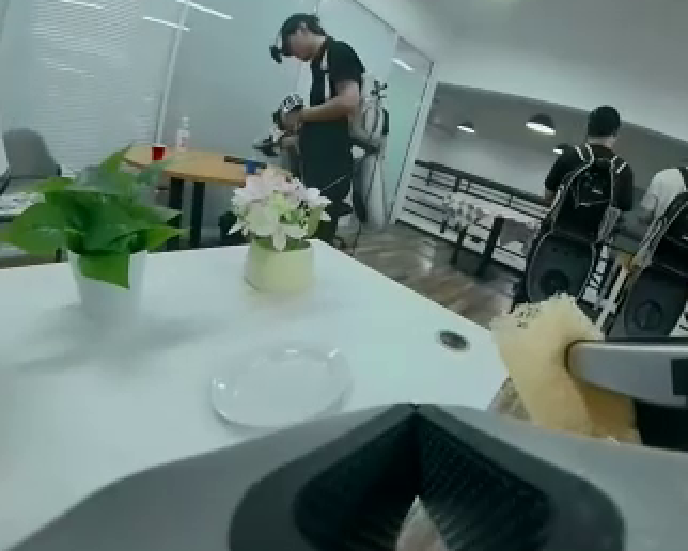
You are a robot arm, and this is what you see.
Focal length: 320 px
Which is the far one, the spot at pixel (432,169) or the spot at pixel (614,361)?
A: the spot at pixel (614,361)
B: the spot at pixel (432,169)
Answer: B: the spot at pixel (432,169)
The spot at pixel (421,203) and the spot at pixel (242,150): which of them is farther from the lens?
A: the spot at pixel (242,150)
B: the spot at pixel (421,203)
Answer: B: the spot at pixel (421,203)
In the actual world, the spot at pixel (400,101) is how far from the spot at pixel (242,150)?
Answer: 6 ft
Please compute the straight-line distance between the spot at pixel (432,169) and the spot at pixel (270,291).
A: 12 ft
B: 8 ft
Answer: A: 12 ft
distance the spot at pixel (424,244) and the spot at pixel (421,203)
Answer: 2 ft
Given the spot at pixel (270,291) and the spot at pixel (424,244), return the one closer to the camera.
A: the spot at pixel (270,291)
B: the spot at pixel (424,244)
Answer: A: the spot at pixel (270,291)
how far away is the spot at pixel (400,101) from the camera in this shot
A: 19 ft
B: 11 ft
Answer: B: 11 ft
